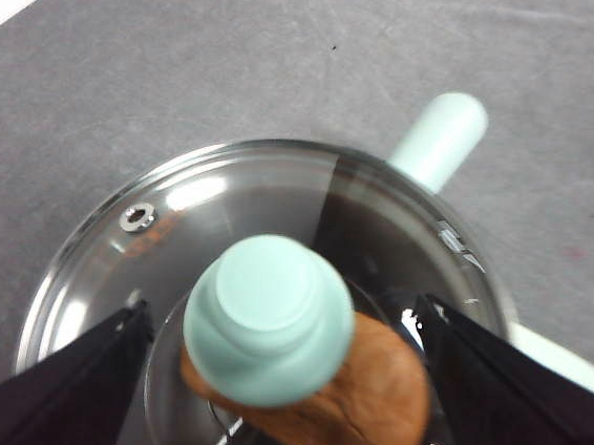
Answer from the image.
Which way is the lid at <205, 219> from the gripper, left or right?
A) right
B) left
B
How far is it, along the gripper's heading, from the fingertips to the potatoes at <361, 397>, in millimetres?
9 millimeters
how far left or right do the fingers have to go to be in line with the potatoes at <361, 397>
A) 22 millimeters right
B) 22 millimeters left
A
What is the forward (approach-axis) distance from the jaw tips to the lid at <205, 219>?
A) 95 millimeters
B) 67 millimeters
B
